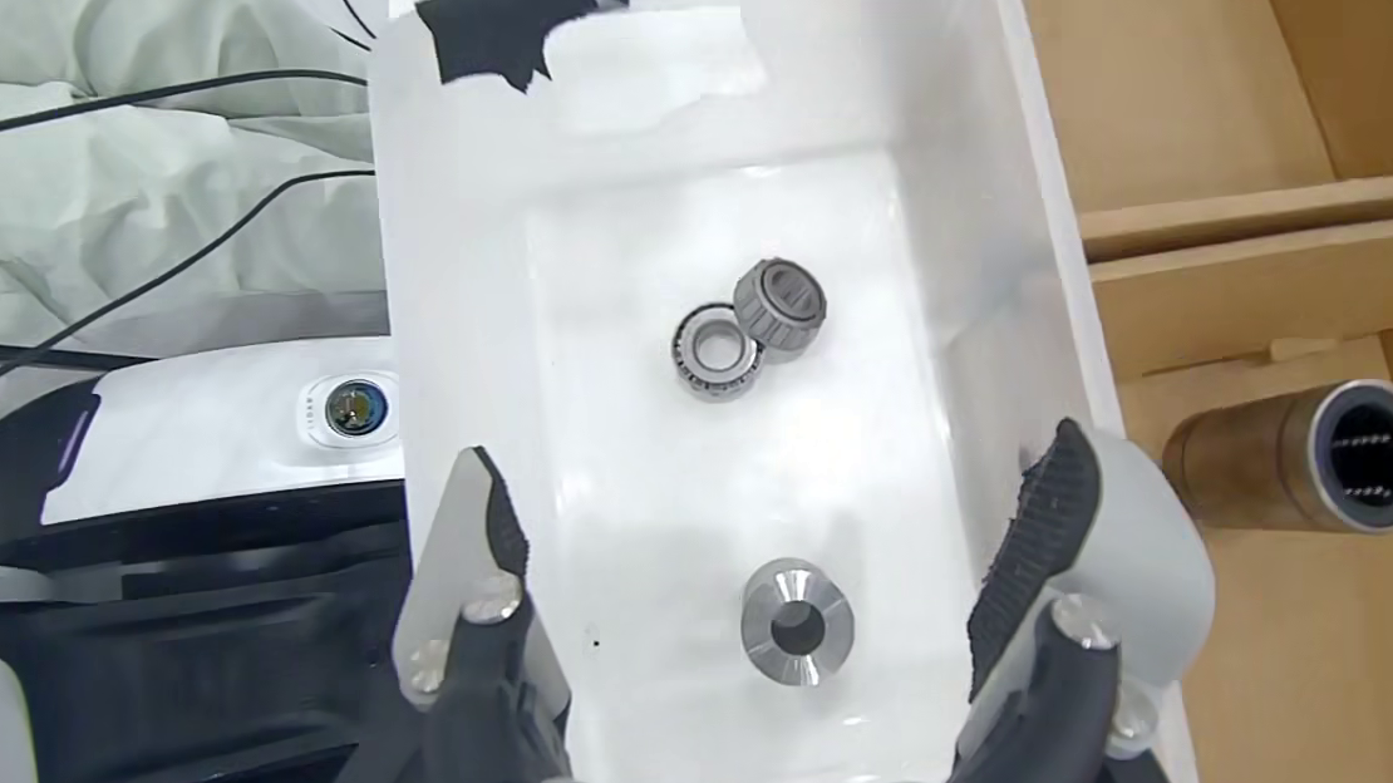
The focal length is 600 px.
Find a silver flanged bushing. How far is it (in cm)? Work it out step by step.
Location: (715, 355)
Opposite edges: (686, 316), (743, 391)
Apparent span = sqrt((743 - 686)**2 + (391 - 316)**2) = 94 px
Actual span ~ 3.8 cm
Depth = focal length * actual span / apparent span = 600 * 3.8 / 94 = 24.3 cm
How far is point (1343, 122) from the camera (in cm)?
24.9
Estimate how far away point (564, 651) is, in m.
0.24
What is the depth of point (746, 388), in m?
0.25
